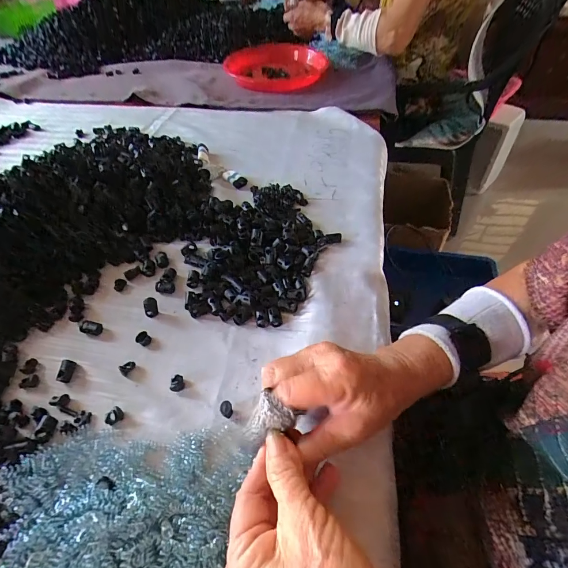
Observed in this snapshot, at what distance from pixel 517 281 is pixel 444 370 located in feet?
0.387

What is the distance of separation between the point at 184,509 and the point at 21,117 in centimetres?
79.2

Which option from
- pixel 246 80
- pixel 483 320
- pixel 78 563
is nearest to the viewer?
pixel 78 563

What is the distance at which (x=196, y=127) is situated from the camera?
59.8cm

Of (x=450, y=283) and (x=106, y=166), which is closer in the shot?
(x=106, y=166)

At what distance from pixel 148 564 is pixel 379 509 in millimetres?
156

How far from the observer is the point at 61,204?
1.288ft

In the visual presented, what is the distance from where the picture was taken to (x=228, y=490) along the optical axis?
241 millimetres

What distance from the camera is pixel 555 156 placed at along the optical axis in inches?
38.25

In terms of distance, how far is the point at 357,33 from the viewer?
572 millimetres

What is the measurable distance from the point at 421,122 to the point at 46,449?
85.2 cm

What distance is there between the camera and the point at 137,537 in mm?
211

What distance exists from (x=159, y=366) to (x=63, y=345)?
103 mm

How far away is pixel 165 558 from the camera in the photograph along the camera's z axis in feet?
0.674

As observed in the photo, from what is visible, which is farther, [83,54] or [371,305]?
[83,54]

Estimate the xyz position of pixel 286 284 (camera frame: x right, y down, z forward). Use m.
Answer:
(0.002, 0.001, 0.364)

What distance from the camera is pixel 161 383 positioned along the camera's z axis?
0.303 metres

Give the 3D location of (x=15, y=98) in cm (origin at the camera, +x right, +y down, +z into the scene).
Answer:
(-59.1, -40.8, 72.3)

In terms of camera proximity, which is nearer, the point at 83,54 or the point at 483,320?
the point at 483,320

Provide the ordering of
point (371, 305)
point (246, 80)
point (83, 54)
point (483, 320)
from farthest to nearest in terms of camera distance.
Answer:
point (83, 54), point (246, 80), point (371, 305), point (483, 320)

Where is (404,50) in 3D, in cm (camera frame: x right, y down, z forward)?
(21.6, -41.8, 58.8)

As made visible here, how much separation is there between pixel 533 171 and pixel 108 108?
45.95 inches

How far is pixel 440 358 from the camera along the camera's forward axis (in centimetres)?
26.3
